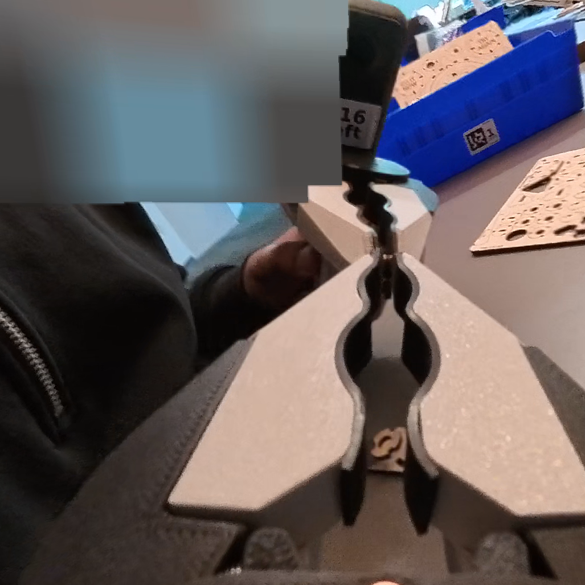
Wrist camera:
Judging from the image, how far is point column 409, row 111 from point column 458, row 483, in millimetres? Estimated: 527 millimetres.
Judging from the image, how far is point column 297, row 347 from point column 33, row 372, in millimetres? Estimated: 187 millimetres.
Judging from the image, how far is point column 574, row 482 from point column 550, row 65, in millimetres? Estimated: 579 millimetres.
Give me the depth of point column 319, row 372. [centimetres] The camera is 8.8 centimetres from point column 319, row 372.
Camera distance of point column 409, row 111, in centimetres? I'd say 51.9 centimetres.
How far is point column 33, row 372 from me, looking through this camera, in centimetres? 24.1 centimetres from the camera.
